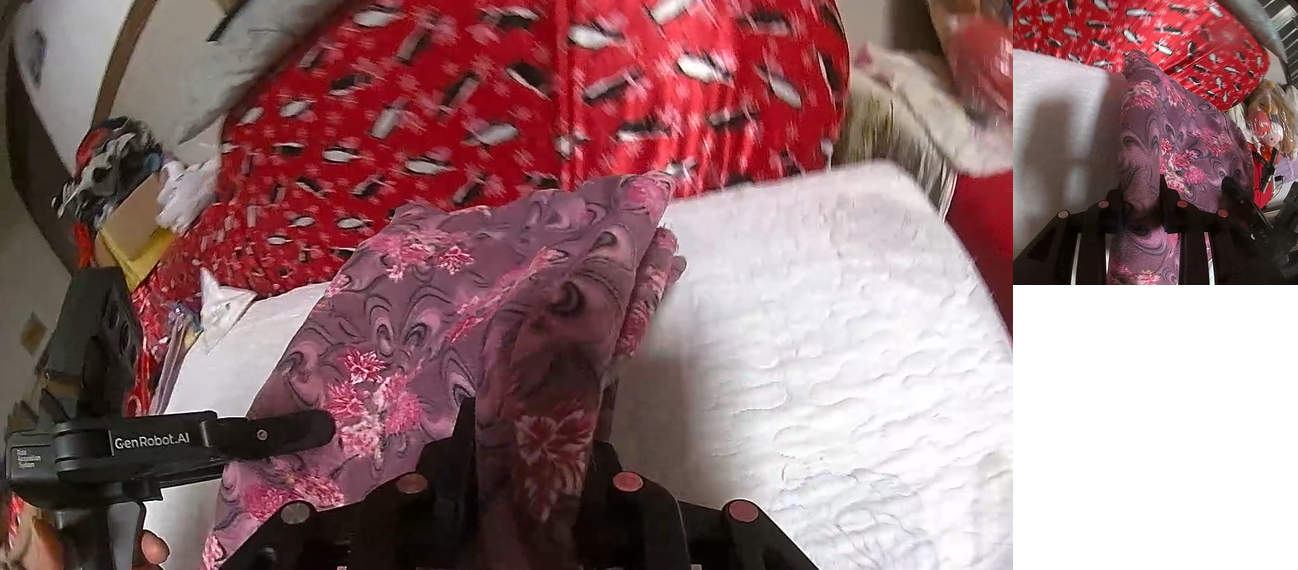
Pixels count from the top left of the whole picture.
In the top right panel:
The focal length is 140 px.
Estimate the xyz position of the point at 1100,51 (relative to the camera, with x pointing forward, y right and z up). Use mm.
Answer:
(260, -133, 229)

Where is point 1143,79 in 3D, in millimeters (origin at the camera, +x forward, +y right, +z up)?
(150, -13, 76)

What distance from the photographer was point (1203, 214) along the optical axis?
0.228ft

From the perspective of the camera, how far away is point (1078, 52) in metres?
0.25

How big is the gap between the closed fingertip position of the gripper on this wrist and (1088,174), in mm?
78

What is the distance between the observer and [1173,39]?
0.24 metres

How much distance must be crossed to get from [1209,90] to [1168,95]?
0.967ft

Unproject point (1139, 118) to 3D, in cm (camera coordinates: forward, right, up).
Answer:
(12.1, -1.4, 2.2)

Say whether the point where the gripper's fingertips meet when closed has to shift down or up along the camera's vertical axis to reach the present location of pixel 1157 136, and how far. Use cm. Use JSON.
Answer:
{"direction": "up", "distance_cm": 4.1}

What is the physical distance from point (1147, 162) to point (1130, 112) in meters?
0.05

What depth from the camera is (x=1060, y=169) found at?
13.5 cm

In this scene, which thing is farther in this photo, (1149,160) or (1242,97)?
(1242,97)

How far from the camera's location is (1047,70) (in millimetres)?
174

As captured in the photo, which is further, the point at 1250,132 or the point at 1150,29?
the point at 1250,132

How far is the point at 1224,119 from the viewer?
230 millimetres

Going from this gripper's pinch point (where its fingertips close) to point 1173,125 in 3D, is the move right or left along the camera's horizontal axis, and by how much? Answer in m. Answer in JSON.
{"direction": "right", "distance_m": 0.035}

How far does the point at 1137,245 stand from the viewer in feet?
0.23

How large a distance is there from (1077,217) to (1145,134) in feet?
0.27

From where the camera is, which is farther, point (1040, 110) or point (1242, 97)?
point (1242, 97)

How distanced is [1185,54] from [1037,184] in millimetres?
391

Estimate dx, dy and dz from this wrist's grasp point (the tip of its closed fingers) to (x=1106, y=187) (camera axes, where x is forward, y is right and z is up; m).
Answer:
(0.033, -0.052, -0.024)

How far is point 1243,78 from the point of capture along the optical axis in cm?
33.2

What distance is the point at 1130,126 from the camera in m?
0.12

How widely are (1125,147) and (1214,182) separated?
133 mm

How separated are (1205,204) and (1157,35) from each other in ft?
1.11

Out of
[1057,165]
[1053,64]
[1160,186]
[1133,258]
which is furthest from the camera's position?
[1053,64]

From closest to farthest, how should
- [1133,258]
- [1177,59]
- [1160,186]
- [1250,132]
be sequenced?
[1133,258] < [1160,186] < [1177,59] < [1250,132]
